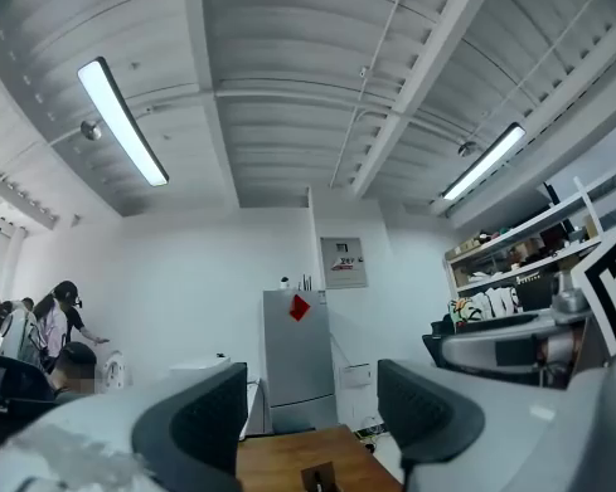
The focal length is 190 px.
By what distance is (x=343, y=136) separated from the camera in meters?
1.679

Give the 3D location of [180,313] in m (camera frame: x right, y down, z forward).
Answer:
(-1.270, 0.651, 1.609)

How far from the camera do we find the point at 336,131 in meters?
1.624

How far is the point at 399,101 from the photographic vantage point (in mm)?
1263

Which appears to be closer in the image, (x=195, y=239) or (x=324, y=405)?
(x=324, y=405)

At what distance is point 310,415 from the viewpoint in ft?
3.364

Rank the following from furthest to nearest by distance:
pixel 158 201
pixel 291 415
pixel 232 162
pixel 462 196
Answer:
1. pixel 462 196
2. pixel 158 201
3. pixel 232 162
4. pixel 291 415

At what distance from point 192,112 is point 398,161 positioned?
206.6 centimetres

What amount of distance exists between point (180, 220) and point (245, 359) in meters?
1.717

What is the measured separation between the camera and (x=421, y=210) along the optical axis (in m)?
2.688

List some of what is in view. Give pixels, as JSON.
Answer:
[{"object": "thin marker", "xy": [319, 488]}]

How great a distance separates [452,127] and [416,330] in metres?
2.219

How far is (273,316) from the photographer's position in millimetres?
1247

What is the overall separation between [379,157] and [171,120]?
1873 mm

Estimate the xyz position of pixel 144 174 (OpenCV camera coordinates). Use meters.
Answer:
(-1.348, -0.629, 1.269)

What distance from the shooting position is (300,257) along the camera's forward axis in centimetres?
204.8

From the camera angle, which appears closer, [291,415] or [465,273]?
[291,415]

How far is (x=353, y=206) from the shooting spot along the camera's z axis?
222.3cm
